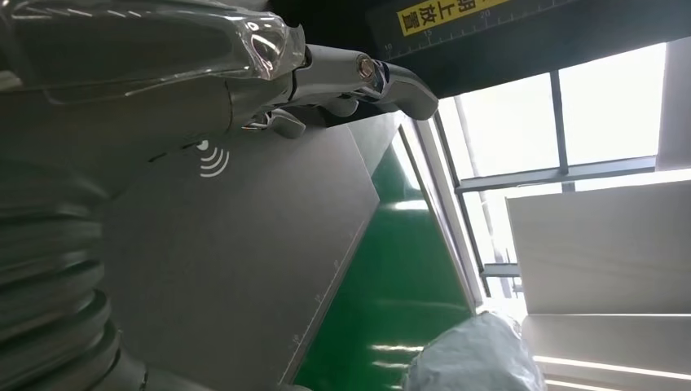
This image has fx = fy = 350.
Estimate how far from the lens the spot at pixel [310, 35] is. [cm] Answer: approximately 32.9 cm
